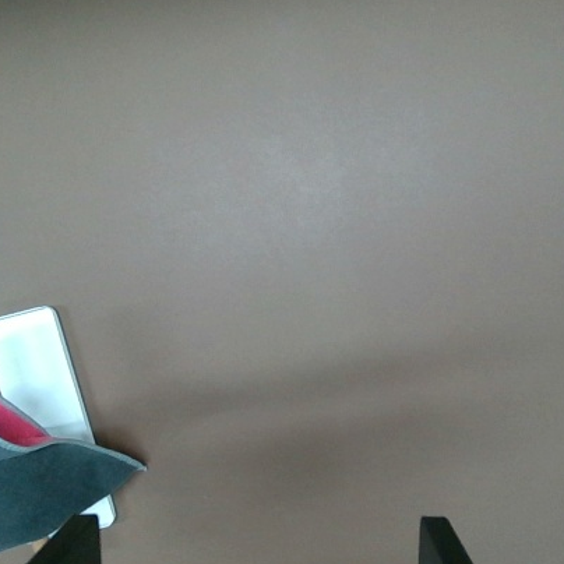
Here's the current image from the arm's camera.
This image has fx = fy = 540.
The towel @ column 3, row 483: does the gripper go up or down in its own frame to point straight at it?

Down

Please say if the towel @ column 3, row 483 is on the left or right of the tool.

Left

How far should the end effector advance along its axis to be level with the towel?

About 27.8 cm

